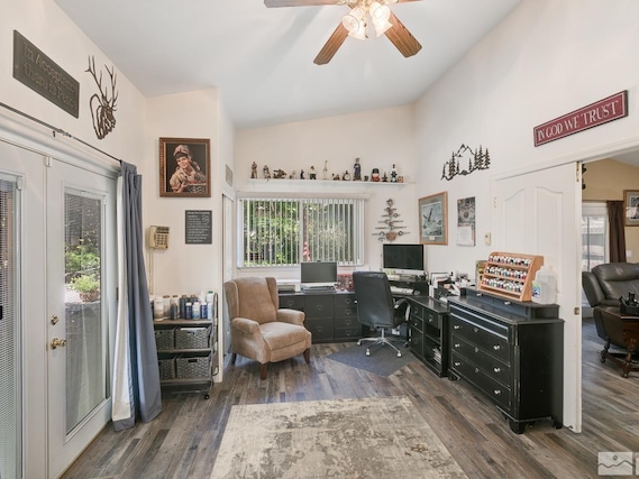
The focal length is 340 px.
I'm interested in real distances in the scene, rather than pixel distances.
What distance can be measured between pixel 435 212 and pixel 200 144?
3.03 m

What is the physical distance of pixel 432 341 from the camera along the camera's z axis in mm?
3685

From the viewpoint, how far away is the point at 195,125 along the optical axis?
3.43 meters

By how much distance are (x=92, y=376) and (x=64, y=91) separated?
1.98 metres

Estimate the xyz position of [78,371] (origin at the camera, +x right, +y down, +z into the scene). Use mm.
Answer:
(-1649, 910, 2406)

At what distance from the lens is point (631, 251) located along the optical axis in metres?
5.49

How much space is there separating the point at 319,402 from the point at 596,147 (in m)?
2.90

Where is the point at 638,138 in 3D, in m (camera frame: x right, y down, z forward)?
(1.90, -0.60, 1.92)

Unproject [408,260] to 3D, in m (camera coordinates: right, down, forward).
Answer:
(1.26, 0.30, 4.72)

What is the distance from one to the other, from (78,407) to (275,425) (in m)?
1.37

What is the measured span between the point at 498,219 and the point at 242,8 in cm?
278

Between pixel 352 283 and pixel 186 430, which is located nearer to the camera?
pixel 186 430

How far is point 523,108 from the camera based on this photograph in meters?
2.86

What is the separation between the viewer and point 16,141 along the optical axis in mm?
1783

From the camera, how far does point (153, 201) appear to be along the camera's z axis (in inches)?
134

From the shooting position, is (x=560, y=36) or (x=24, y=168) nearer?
(x=24, y=168)

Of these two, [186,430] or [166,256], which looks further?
[166,256]

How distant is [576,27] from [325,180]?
3204mm

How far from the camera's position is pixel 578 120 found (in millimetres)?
2317

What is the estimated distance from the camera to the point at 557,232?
251 cm

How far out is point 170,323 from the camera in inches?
123

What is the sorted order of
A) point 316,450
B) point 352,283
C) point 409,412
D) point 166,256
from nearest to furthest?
point 316,450 → point 409,412 → point 166,256 → point 352,283

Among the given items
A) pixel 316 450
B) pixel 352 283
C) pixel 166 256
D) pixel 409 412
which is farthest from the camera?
pixel 352 283
